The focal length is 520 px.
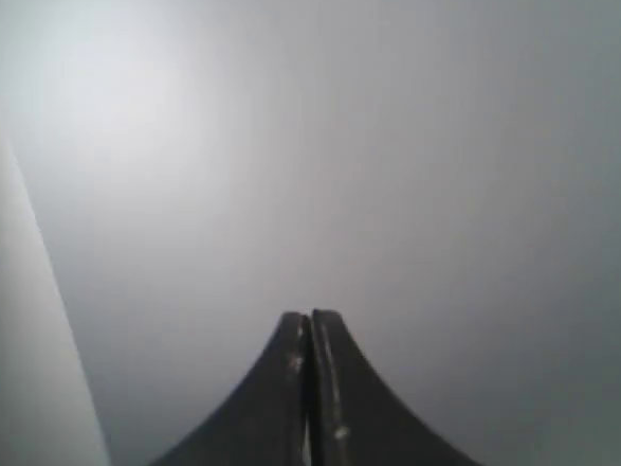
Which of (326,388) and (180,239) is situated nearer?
(326,388)

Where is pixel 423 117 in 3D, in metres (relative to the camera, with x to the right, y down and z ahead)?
(0.181, -0.186, 0.827)

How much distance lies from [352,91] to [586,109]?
0.353m

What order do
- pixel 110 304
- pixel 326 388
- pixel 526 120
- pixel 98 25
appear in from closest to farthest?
pixel 326 388 < pixel 526 120 < pixel 98 25 < pixel 110 304

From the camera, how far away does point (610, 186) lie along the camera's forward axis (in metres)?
0.815

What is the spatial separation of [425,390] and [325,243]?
0.325m

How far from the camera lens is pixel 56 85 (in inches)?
37.24

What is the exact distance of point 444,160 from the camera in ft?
2.762

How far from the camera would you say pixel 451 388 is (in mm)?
951

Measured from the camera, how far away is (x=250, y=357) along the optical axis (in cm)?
103.4

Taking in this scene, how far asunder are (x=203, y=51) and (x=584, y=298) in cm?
75.6

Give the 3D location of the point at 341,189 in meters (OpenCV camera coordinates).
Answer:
(0.053, -0.075, 0.887)

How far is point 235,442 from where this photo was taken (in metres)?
0.069

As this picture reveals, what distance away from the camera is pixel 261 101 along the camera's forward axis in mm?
875

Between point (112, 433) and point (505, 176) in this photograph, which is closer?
point (505, 176)

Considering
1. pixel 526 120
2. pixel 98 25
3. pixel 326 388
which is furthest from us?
pixel 98 25

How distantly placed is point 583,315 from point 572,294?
0.128 feet

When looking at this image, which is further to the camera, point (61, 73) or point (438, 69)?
point (61, 73)

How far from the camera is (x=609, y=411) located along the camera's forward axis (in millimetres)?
903

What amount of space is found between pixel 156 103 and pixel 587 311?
81.5 cm

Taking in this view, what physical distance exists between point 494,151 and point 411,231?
186 mm

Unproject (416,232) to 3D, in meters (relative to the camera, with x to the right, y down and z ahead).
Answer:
(0.180, -0.001, 0.889)

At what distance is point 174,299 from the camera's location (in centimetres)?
102.5
